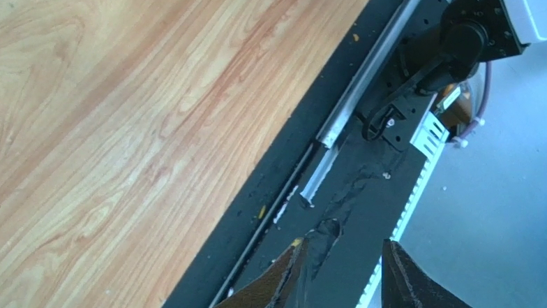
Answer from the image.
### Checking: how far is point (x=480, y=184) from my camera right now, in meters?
0.518 m, roughly.

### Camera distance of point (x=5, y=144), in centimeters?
Somewhere near 32.5 cm.

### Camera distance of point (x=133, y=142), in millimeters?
It's roughly 359 mm from the lens.

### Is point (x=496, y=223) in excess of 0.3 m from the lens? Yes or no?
Yes

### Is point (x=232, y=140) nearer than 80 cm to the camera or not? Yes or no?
Yes

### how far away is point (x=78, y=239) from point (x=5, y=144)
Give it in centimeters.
About 7.5 cm apart.

